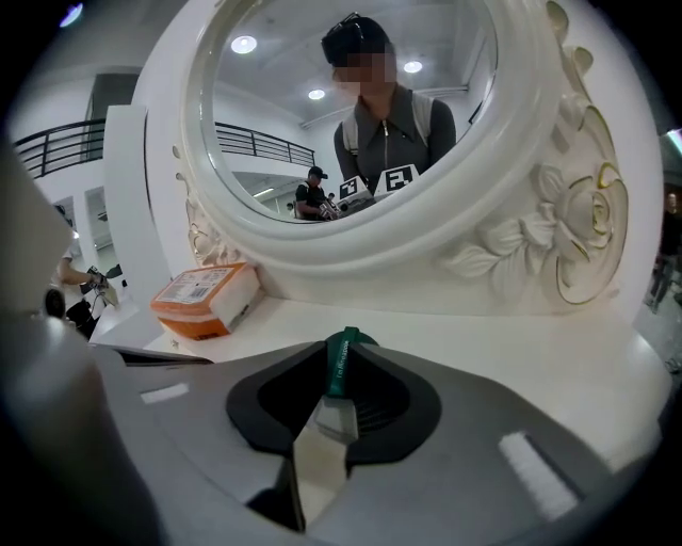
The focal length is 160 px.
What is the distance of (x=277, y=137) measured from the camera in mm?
3615

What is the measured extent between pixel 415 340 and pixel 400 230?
9.1cm

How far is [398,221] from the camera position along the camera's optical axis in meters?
0.107

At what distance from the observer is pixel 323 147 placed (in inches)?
176.60

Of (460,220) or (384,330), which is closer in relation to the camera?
(460,220)

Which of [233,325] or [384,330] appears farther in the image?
[233,325]

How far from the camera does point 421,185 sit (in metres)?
0.095

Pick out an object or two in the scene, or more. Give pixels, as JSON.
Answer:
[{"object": "green makeup stick", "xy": [336, 371]}]

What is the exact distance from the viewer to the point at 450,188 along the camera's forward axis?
0.086 meters

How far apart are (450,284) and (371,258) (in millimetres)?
72

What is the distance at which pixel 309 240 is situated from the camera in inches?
5.67

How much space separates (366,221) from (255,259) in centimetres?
14.5

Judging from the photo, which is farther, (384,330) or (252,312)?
(252,312)

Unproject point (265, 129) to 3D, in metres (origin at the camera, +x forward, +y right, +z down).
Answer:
(3.255, -1.997, -3.711)

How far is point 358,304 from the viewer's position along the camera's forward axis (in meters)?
0.169

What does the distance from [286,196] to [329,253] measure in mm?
5215

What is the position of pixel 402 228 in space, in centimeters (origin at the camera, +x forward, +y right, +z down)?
(10.8, 4.4, -2.8)

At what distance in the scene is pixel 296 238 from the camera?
0.150 metres
